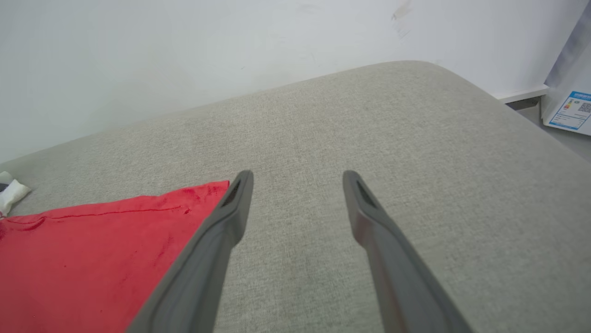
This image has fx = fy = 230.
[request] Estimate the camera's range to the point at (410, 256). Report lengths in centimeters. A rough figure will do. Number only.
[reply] 6
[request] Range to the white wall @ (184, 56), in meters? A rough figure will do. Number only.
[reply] 0.48
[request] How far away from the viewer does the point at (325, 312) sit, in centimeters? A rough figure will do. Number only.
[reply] 13
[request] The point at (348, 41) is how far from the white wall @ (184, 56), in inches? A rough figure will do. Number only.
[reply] 14
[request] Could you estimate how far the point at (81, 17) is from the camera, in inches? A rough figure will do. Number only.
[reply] 16
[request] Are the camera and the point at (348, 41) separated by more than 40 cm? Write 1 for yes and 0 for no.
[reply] 1
